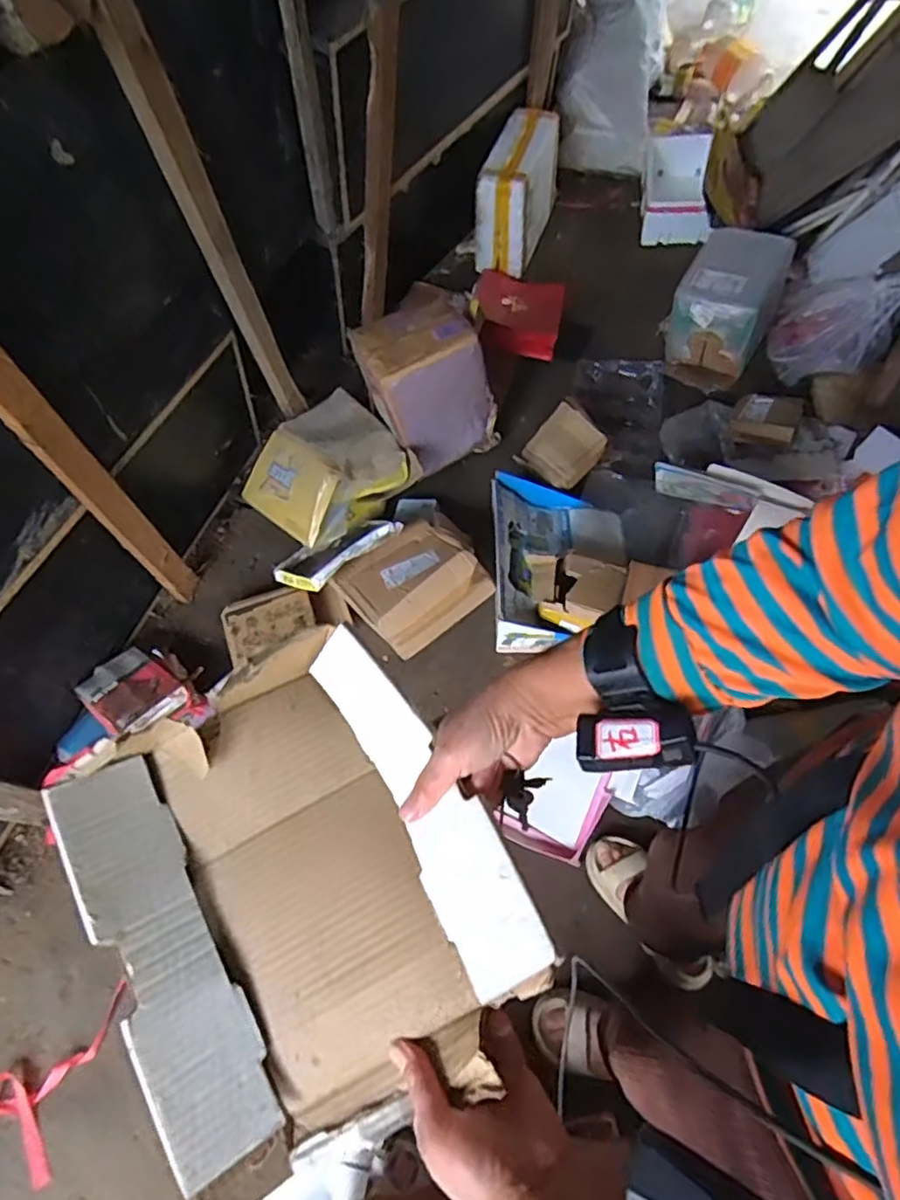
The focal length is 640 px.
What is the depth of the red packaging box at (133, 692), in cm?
131.8
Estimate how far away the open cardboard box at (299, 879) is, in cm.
44.5
